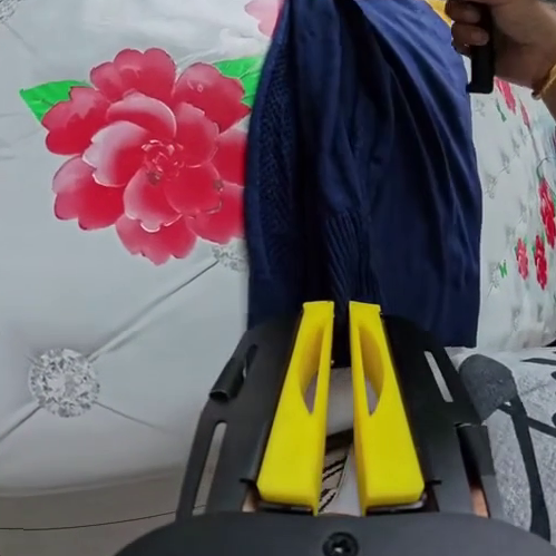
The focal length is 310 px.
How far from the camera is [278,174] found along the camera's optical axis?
0.689 feet

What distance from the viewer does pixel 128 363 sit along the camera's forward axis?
15.9 centimetres

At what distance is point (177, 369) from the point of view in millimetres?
172

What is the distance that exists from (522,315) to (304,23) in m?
0.58

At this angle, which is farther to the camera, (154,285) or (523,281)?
(523,281)

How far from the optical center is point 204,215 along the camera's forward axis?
191mm

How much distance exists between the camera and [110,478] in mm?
150

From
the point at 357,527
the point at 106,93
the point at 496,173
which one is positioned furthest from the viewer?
the point at 496,173

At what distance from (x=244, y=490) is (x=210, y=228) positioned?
15.5cm

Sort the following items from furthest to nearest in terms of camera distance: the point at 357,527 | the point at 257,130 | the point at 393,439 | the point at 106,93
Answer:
1. the point at 257,130
2. the point at 106,93
3. the point at 393,439
4. the point at 357,527

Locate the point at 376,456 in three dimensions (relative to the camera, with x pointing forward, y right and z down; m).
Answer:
(0.062, 0.021, 0.041)

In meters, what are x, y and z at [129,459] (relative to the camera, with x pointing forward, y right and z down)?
(0.155, -0.091, 0.100)

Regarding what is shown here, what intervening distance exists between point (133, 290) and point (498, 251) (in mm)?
494

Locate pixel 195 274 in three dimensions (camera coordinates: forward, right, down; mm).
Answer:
(183, -48, -2)

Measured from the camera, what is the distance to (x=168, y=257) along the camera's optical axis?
17.7 centimetres

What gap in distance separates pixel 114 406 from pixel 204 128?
172 mm

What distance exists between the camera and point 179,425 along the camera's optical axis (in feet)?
0.56

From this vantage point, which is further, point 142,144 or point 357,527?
point 142,144

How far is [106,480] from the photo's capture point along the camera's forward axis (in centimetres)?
14.9

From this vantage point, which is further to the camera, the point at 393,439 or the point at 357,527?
the point at 393,439

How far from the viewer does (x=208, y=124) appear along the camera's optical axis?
0.20 meters

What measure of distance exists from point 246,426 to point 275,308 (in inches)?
5.06

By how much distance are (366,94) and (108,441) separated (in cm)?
32.3
